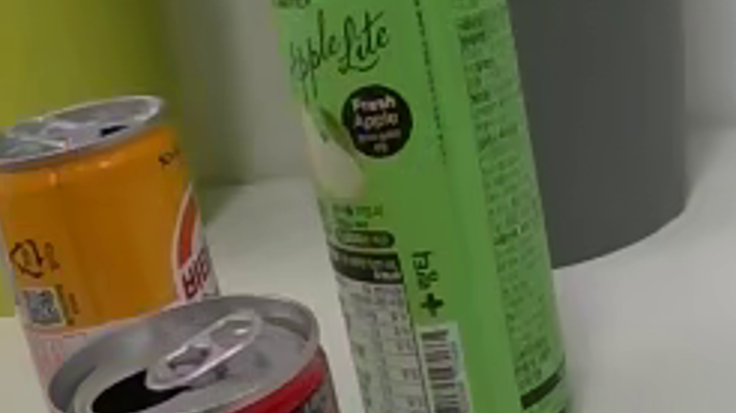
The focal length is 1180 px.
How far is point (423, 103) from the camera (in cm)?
30.5
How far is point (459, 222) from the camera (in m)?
0.317
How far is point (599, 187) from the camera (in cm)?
47.7
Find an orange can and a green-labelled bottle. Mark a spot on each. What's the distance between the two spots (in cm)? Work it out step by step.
Orange can: pixel (85, 216), depth: about 28.2 cm
Green-labelled bottle: pixel (393, 25), depth: about 29.9 cm
Offset across the image: about 9.0 cm
Depth offset = 29.9 - 28.2 = 1.7 cm
Total distance = sqrt(offset across the image^2 + depth offset^2) = sqrt(9.0^2 + 1.7^2) = 9.2 cm
